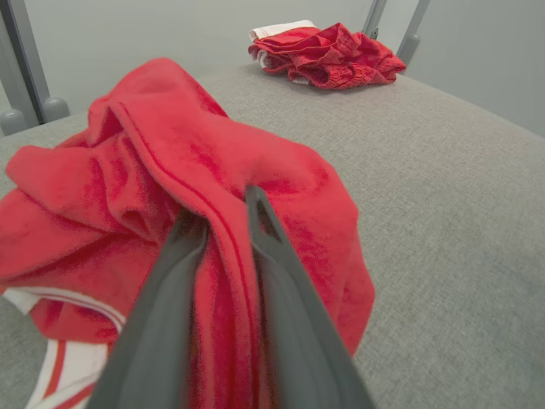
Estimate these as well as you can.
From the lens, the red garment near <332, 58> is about 33.4 centimetres away.
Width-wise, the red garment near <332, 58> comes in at 6.1 centimetres.
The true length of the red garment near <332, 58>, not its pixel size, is 14.4 centimetres.
